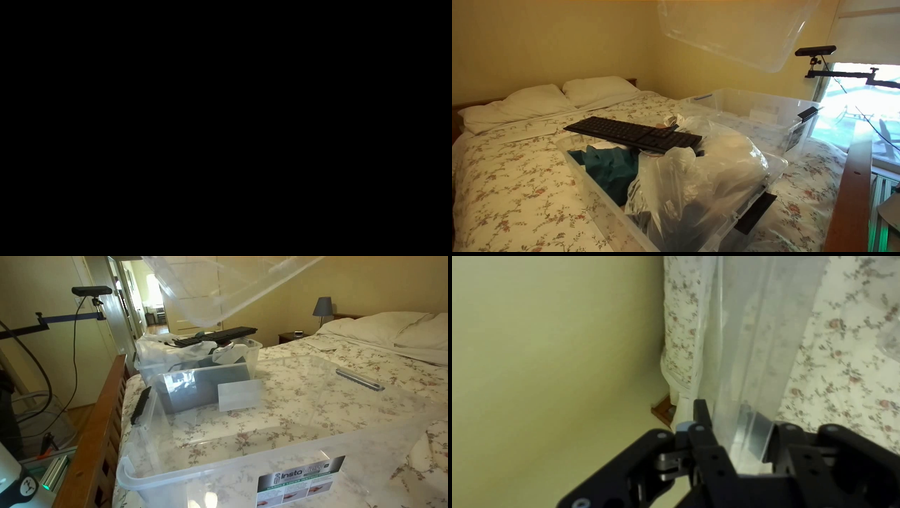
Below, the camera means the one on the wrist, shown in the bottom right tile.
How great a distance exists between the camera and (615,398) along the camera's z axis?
1.85 meters

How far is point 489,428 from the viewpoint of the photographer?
1133 mm

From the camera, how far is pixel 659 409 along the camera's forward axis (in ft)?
6.62

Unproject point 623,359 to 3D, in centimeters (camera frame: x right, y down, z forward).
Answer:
(-32.9, -14.0, 166.0)

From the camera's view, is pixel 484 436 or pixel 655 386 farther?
pixel 655 386

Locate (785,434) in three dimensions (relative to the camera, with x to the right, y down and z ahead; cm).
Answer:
(5.0, 2.4, 12.0)

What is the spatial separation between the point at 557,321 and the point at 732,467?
1.16 metres

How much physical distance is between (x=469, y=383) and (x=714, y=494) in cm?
114.9

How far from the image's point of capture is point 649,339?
1.76 metres

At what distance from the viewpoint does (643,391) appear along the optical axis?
2.00 m

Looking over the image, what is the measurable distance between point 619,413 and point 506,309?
1.14 metres

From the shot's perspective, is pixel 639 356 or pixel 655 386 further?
pixel 655 386

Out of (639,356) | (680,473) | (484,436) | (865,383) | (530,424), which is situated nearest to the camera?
(680,473)

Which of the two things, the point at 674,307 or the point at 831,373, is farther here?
the point at 674,307

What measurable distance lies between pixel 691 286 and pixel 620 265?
35.8 centimetres

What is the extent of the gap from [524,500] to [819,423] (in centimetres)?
166.4

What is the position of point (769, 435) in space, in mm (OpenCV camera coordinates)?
(43, 25, 122)

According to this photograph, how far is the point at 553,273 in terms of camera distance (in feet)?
3.15

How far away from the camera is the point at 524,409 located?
4.038 ft

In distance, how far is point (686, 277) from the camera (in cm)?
109.6

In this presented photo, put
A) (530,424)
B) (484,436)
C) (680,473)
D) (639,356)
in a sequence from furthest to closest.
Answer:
(639,356) → (530,424) → (484,436) → (680,473)

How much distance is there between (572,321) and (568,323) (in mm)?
21

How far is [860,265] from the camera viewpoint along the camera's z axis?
71.9 cm
